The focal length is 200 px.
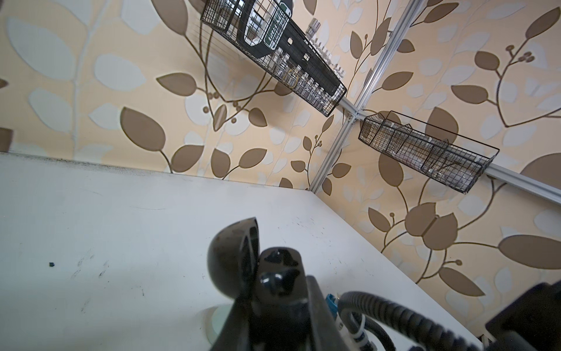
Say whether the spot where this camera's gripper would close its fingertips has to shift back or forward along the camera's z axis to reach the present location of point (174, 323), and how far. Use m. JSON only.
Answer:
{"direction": "forward", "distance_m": 0.148}

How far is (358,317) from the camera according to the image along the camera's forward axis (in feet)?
0.549

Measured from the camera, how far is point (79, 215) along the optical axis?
0.304 meters

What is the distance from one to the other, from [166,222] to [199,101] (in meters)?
0.299

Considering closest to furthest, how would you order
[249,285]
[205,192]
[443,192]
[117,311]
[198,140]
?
[249,285], [117,311], [205,192], [198,140], [443,192]

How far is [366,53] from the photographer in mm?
804

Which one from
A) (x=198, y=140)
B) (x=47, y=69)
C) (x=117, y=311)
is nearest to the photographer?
(x=117, y=311)

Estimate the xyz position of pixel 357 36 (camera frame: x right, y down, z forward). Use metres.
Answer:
(0.288, -0.485, 0.731)

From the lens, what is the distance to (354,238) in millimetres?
729

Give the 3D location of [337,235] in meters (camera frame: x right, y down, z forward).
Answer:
(0.202, 0.197, 0.686)

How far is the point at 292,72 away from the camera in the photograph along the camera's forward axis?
17.73 inches

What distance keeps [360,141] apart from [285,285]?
3.065ft

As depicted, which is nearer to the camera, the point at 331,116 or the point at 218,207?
the point at 218,207

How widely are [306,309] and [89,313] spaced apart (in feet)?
0.918

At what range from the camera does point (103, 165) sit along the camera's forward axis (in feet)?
1.493

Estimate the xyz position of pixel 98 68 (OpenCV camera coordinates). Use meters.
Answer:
(-0.352, -0.194, 0.379)

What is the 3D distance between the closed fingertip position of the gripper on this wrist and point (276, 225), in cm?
46.5

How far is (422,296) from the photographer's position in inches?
23.54

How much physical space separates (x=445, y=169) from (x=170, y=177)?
0.826m

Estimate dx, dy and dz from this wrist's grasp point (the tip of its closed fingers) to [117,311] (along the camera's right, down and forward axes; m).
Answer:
(-0.188, 0.096, 0.132)

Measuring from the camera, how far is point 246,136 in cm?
65.1

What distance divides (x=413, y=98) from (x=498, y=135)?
0.929 ft

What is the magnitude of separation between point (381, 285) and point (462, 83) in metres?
0.699

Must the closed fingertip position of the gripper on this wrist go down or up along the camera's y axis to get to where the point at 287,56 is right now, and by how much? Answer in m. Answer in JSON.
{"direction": "up", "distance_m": 0.292}

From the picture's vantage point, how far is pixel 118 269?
0.863 ft

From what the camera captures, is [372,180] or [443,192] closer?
[443,192]

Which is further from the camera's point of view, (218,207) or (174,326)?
(218,207)
